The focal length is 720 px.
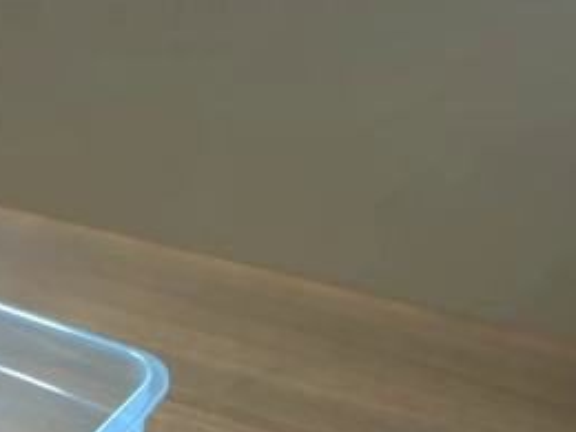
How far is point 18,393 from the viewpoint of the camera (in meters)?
0.33

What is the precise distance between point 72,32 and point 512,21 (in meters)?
0.36

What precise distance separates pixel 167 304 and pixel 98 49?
0.23 meters

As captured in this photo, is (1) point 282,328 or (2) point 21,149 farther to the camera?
(2) point 21,149

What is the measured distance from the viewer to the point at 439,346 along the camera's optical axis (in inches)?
22.27

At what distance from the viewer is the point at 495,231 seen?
0.59 meters

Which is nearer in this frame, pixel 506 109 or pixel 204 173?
pixel 506 109

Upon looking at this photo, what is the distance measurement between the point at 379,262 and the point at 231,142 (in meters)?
0.16

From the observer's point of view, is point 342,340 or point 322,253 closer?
point 342,340

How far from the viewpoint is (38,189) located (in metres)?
0.68

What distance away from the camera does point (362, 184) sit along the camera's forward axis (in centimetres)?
60.9

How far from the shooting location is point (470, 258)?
0.61 m

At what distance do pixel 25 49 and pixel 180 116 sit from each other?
15.8 cm

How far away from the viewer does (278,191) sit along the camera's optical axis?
62.7 cm

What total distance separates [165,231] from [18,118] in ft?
0.57

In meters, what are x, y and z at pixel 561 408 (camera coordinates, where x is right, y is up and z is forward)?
(0.189, -0.134, 0.506)

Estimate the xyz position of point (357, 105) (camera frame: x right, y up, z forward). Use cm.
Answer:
(5.4, 8.7, 58.8)

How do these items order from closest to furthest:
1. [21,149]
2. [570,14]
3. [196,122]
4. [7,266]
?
[570,14]
[7,266]
[196,122]
[21,149]

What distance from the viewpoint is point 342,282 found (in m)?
0.64

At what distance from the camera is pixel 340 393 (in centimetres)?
48.0

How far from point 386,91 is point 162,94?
7.49 inches

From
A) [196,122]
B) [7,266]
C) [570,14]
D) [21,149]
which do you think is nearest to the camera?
[570,14]

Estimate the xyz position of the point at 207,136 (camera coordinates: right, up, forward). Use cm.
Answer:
(-7.1, 6.8, 62.7)
